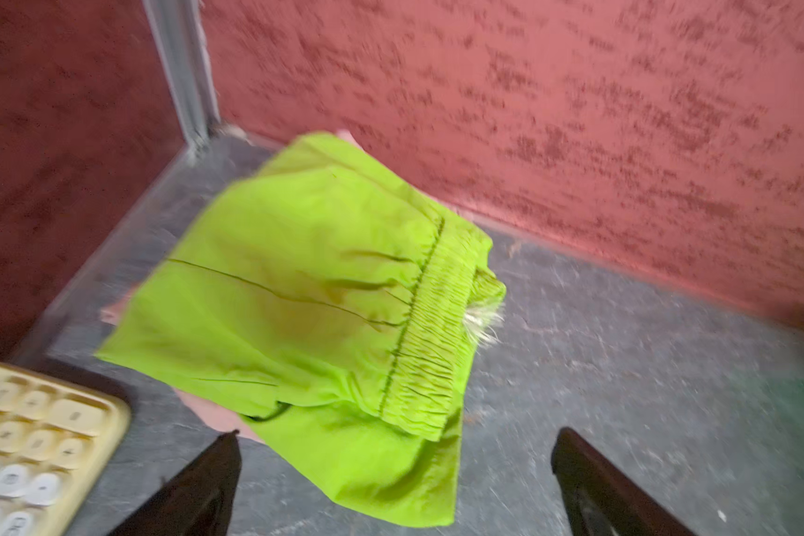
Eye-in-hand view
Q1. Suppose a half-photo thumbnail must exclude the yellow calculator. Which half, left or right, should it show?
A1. right

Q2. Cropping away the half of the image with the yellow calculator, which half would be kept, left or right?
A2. right

